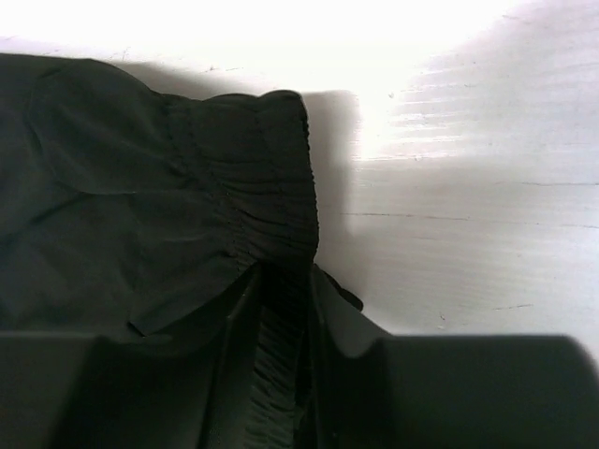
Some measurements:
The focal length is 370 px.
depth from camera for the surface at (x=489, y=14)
3.7 inches.

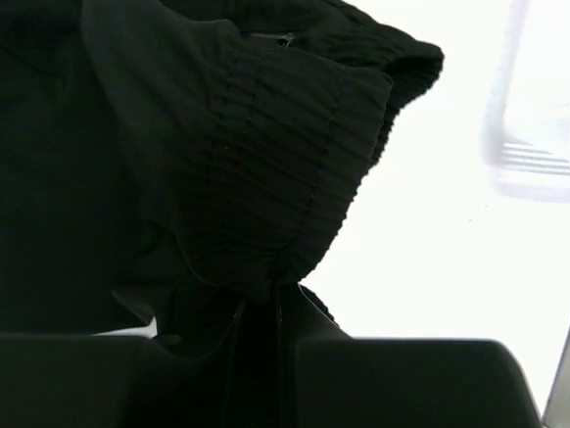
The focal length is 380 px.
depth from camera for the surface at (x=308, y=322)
3.4 inches.

